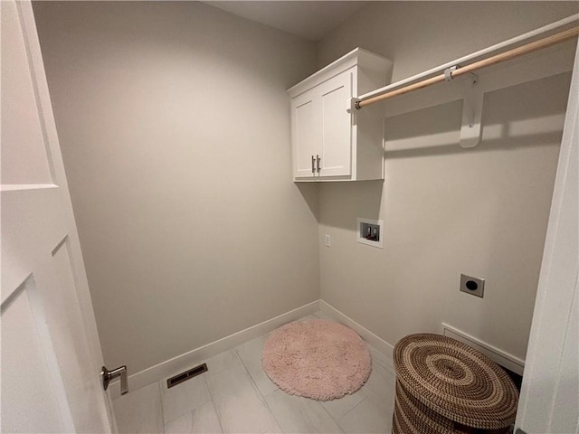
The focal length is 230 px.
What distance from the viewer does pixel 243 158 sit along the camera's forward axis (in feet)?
6.12

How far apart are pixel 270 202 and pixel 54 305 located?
1.67 m

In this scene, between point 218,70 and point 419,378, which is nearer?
point 419,378

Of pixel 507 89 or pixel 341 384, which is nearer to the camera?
pixel 507 89

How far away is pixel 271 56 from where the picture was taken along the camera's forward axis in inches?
74.7

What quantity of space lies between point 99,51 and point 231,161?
96cm

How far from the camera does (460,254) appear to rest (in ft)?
4.40

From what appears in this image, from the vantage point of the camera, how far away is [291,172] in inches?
83.7

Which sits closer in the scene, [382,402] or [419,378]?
[419,378]

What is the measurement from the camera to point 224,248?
1894mm

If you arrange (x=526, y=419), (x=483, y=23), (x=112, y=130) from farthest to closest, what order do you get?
1. (x=112, y=130)
2. (x=483, y=23)
3. (x=526, y=419)

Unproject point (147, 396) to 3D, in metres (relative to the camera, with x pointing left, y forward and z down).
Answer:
(0.97, 1.58, 1.23)

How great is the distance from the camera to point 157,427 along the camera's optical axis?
1372 millimetres

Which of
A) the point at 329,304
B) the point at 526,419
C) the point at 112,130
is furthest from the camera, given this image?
the point at 329,304

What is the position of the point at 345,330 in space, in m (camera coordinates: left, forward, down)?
(-0.51, 2.10, 1.03)

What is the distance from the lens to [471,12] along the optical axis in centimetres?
116

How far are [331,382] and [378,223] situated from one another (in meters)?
1.17

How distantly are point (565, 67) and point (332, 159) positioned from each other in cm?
111

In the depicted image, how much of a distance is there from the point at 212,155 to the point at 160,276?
0.96 meters

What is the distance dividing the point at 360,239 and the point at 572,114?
1.58 m

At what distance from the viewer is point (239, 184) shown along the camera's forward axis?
1.88 m

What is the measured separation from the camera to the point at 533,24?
1002 mm

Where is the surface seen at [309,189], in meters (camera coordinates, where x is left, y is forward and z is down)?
(-0.20, 2.24, -0.27)
